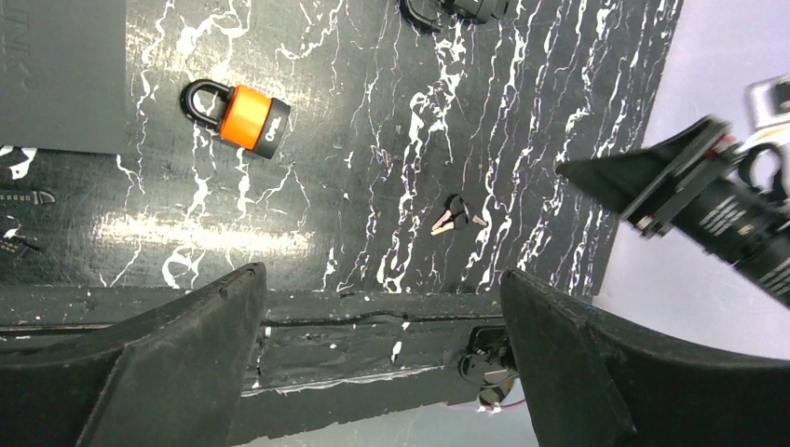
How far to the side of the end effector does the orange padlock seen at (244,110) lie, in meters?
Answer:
0.10 meters left.
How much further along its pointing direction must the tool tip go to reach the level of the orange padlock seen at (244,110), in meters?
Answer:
Approx. 0.17 meters.
